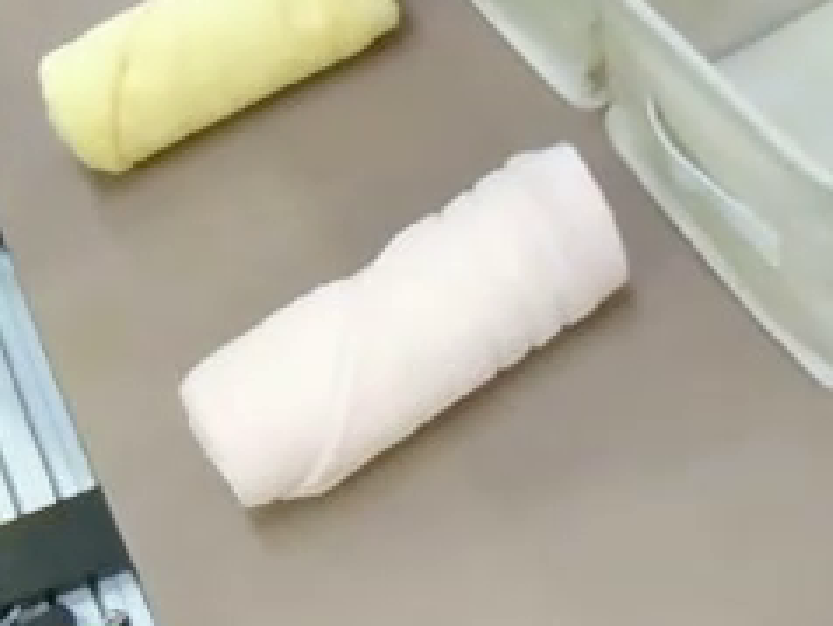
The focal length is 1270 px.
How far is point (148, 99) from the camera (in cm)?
70.6
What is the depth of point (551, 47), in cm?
69.7
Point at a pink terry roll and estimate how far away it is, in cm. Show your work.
Location: (355, 365)
Edges: (211, 460), (604, 204)
Size in pixels = √((604 − 211)² + (460 − 204)²) = 469 px
Actual size ≈ 21.4 cm
Distance from the camera = focal length × actual size / size in pixels = 1270 × 21.4 / 469 = 57.9 cm
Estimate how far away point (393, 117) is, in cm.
73.3
